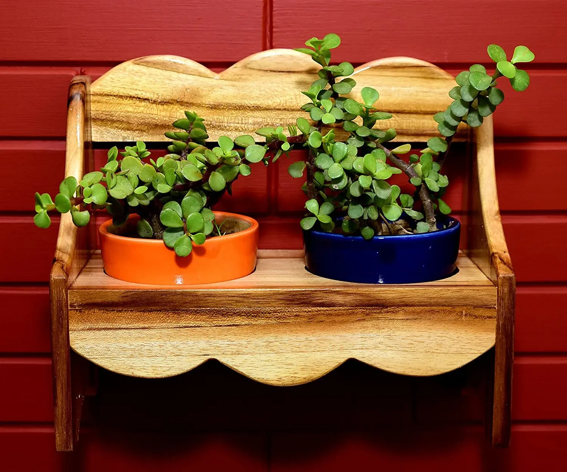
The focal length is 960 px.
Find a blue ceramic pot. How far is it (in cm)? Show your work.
Pixel: (384, 255)
Opposite edges: (305, 259), (457, 253)
Span in pixels = sqrt((457 - 305)^2 + (259 - 253)^2) = 152 px
Real span: about 12.2 cm
Depth = focal length * real span / span in pixels = 960 * 12.2 / 152 = 77.1 cm
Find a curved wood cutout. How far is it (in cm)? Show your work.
Pixel: (283, 322)
Opposite edges: (72, 322), (494, 322)
Span in pixels = 494 - 72 = 422 px
Real span: about 33.1 cm
Depth = focal length * real span / span in pixels = 960 * 33.1 / 422 = 75.3 cm
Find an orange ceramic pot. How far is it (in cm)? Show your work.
Pixel: (175, 267)
Opposite edges: (103, 260), (255, 252)
Span in pixels = sqrt((255 - 103)^2 + (260 - 252)^2) = 152 px
Real span: about 12.1 cm
Depth = focal length * real span / span in pixels = 960 * 12.1 / 152 = 76.4 cm
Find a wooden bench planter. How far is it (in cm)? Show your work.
Pixel: (281, 287)
Opposite edges: (63, 222), (512, 284)
Span in pixels = sqrt((512 - 63)^2 + (284 - 222)^2) = 453 px
Real span: about 35.8 cm
Depth = focal length * real span / span in pixels = 960 * 35.8 / 453 = 75.9 cm
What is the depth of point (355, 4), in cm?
87.0
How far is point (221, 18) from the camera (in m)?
0.869
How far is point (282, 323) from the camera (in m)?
0.751
